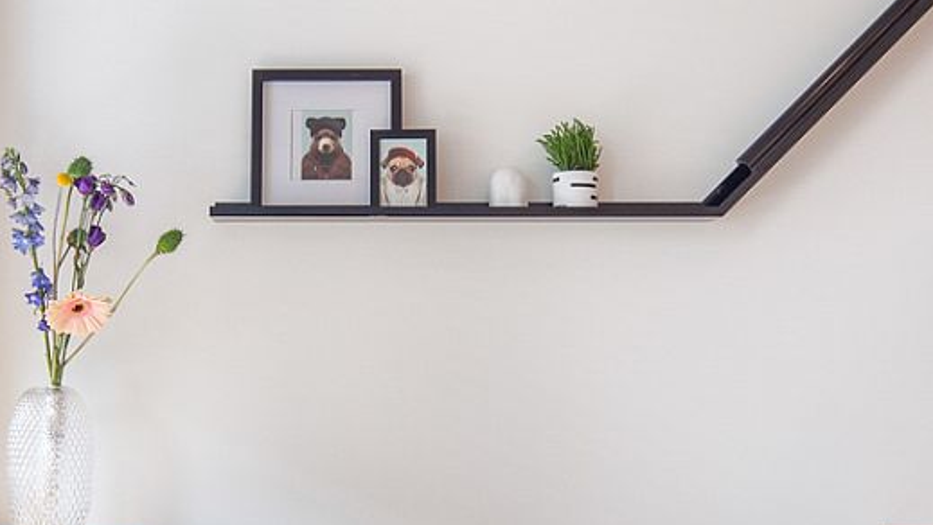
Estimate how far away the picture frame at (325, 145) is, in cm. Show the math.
Edge pixels: (251, 123), (401, 123)
Real span ≈ 29.4 cm
Span in pixels = 401 − 251 = 150 px
Focal length ≈ 1290 px
Depth = focal length × real span / span in pixels = 1290 × 29.4 / 150 = 252.8 cm
